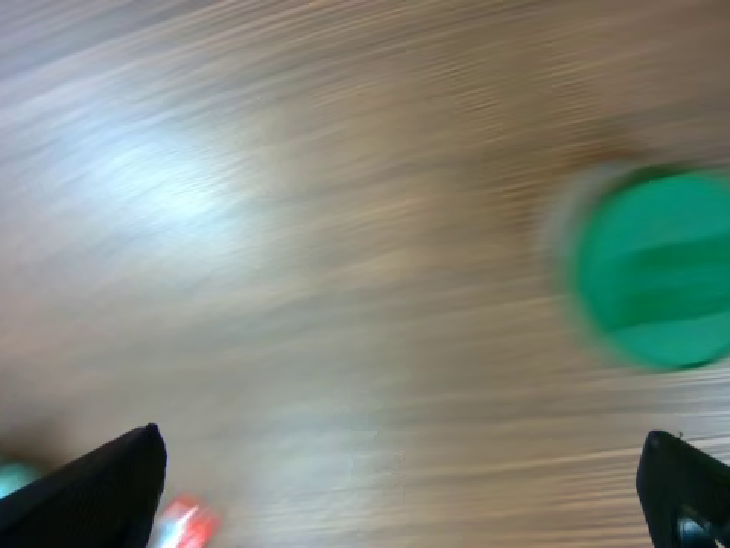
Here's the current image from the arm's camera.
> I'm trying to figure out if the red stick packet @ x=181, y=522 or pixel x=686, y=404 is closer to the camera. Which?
Pixel x=686, y=404.
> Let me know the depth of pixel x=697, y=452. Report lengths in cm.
It's roughly 7.6cm from the lens.
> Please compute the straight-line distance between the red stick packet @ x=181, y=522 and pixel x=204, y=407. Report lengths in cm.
About 9.6cm apart.
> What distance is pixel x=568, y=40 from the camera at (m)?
Its depth is about 0.207m.
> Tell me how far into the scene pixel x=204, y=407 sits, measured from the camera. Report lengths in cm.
The depth is 31.0cm.
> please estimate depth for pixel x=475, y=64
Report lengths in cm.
Around 21.9cm.
